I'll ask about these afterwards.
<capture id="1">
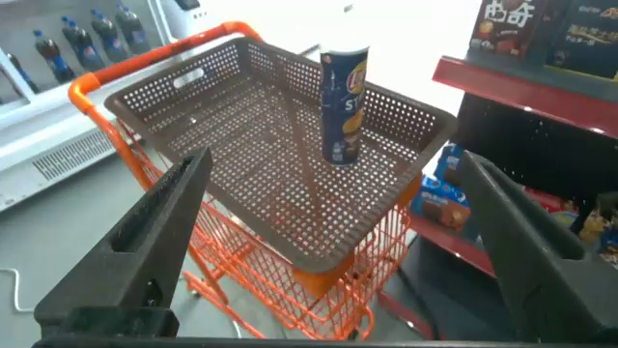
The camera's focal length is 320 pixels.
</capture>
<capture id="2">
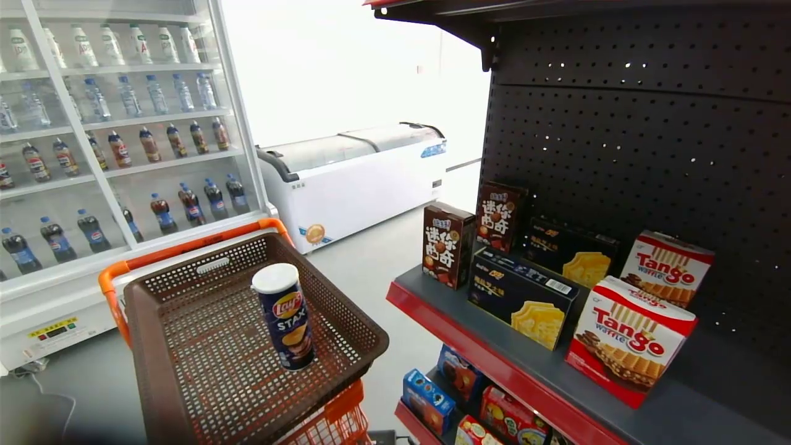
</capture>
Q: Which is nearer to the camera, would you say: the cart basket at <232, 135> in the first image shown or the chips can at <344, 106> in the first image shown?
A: The chips can sits closer.
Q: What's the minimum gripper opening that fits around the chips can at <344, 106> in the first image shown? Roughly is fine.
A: About 0.06 metres, judging by the image.
